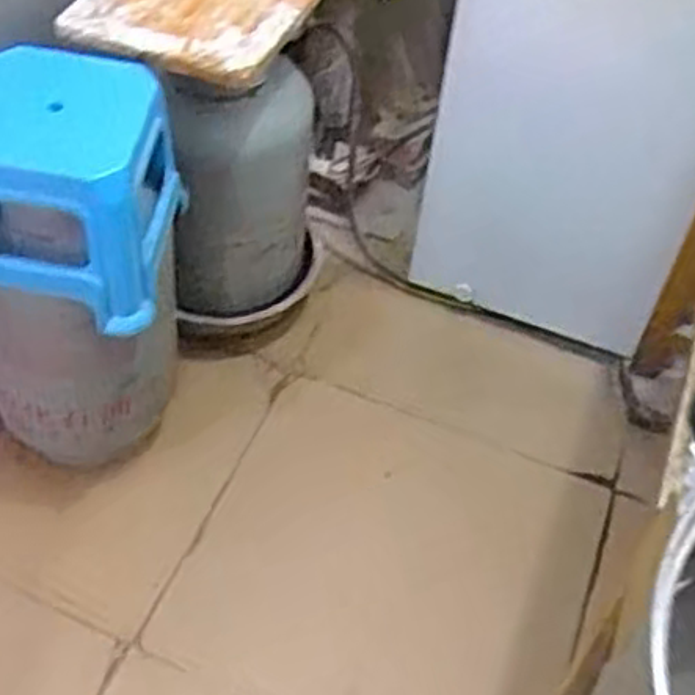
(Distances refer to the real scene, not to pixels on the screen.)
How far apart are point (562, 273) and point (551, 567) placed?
1.854 feet

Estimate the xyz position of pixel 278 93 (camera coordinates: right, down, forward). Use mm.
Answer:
(-113, -421, 1610)

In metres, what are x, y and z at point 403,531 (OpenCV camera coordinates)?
(0.094, 0.316, 1.772)

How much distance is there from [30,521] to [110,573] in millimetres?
172

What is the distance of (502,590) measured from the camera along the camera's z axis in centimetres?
168.8

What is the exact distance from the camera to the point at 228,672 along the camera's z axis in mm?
1571

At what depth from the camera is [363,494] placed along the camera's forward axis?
181.5cm

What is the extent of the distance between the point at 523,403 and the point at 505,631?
46.6 centimetres

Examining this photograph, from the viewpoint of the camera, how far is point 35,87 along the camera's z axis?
1309 mm

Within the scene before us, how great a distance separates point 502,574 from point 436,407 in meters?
0.350

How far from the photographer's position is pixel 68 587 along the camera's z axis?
161.9 centimetres

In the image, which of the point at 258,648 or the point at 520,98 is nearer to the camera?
the point at 258,648

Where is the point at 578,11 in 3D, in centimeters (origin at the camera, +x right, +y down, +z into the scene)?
(37.1, -54.3, 161.0)

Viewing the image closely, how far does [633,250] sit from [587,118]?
0.880 feet

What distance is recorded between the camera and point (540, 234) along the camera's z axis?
1957 mm

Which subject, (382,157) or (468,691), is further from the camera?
(382,157)

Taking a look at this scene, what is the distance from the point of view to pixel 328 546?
1.748 metres

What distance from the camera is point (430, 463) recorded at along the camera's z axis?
1.861 meters

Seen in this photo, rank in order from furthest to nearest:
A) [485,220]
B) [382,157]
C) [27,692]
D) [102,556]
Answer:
1. [382,157]
2. [485,220]
3. [102,556]
4. [27,692]

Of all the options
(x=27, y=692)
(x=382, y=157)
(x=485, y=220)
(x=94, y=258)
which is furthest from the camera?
(x=382, y=157)

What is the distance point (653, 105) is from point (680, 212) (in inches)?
8.29

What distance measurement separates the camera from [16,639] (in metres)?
1.545

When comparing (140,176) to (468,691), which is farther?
(468,691)
